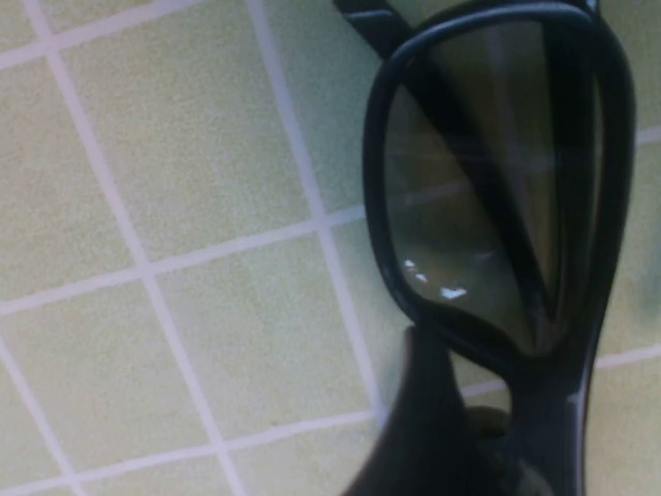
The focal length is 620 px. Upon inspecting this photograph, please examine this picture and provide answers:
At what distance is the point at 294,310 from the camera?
0.153 metres

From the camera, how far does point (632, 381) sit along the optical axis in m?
0.157

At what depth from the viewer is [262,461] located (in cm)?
17.2

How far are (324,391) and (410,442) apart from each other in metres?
0.086

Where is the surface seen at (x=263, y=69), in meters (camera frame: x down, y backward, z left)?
(-0.040, -0.132, 0.014)

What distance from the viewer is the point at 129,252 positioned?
0.152 m

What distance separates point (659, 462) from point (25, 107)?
17.8cm

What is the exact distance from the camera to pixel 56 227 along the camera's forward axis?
0.495 ft

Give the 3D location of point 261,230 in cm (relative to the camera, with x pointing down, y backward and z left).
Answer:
(-0.7, -14.6, 1.6)

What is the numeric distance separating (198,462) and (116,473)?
0.024 metres

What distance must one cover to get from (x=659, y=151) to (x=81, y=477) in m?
0.170

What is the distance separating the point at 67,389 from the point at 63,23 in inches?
3.62

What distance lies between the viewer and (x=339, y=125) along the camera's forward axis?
0.137 metres

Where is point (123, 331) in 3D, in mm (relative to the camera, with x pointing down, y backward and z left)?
(18, -160, 52)

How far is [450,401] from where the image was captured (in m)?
0.088

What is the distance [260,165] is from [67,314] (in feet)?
0.211

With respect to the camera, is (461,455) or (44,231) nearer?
(461,455)

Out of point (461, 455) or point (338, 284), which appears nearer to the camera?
point (461, 455)

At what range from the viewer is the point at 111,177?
14.5cm

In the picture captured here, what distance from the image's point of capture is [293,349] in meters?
0.158

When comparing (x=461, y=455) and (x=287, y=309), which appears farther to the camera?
(x=287, y=309)
